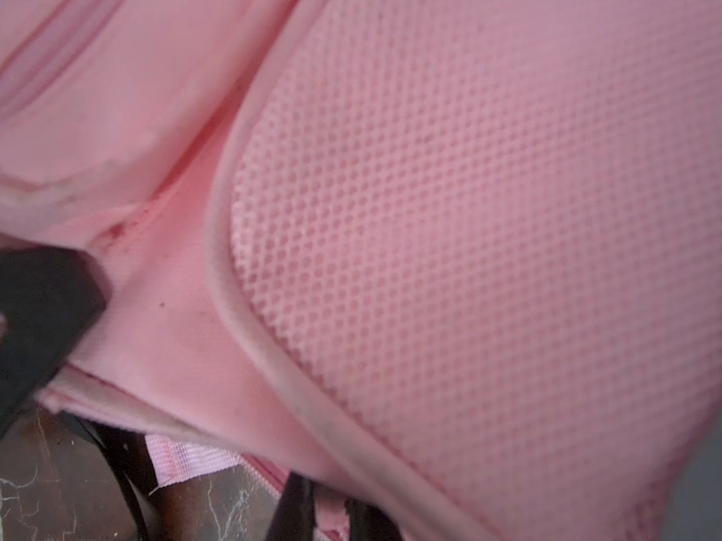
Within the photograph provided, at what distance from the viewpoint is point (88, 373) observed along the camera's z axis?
7.4 cm

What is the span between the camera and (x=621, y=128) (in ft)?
0.22

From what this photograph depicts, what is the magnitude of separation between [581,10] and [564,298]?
4.9 cm

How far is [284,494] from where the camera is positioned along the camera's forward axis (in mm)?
77

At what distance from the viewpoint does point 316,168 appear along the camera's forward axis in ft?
0.22

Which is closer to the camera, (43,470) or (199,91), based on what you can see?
(199,91)

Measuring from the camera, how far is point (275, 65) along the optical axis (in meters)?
0.07

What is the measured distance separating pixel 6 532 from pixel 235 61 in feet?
1.11

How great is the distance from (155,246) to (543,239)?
7.7 centimetres

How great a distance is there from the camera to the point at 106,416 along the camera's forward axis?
7.5cm

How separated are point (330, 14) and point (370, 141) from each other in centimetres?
2.3

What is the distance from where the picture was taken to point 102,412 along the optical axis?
74mm

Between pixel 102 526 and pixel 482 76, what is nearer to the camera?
pixel 482 76

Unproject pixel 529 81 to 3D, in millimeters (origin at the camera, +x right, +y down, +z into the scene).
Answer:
(31, -33, 69)

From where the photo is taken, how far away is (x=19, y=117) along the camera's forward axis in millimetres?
65

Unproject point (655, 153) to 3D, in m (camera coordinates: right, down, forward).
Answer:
(0.052, -0.019, 0.068)

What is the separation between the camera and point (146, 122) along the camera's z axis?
0.07 meters

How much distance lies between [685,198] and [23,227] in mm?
121

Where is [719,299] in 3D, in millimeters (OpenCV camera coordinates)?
(60, 4, 66)

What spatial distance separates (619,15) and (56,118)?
10.8cm
